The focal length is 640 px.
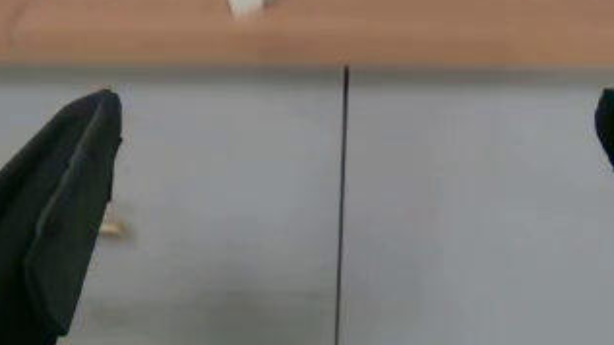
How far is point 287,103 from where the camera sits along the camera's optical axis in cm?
34.2

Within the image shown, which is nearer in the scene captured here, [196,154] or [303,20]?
[303,20]

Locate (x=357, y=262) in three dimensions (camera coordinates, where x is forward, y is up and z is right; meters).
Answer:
(0.471, -0.066, 0.037)

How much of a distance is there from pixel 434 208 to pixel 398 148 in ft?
0.222

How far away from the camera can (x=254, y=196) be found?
41.0 cm

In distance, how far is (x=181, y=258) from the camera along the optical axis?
0.467 meters

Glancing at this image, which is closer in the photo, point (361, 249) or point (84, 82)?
point (84, 82)

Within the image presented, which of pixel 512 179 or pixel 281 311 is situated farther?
pixel 281 311

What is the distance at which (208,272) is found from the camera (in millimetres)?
481

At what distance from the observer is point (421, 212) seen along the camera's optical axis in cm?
42.1

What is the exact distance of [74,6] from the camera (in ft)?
0.983

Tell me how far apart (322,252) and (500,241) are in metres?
0.127

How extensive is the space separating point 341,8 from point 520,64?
0.091 meters

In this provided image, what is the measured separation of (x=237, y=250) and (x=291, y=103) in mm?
154

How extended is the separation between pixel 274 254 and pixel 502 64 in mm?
228

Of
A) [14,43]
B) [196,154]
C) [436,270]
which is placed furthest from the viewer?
[436,270]

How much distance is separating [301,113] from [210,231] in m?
0.134

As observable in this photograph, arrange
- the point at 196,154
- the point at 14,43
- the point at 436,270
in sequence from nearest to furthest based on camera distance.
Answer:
the point at 14,43 → the point at 196,154 → the point at 436,270

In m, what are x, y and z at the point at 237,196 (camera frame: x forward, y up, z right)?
(0.410, -0.015, -0.045)

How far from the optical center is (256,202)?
0.415 m

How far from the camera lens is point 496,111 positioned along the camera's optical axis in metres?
0.344

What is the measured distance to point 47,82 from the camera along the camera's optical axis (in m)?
0.331

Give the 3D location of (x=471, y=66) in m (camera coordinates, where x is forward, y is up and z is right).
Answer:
(0.304, 0.052, 0.081)
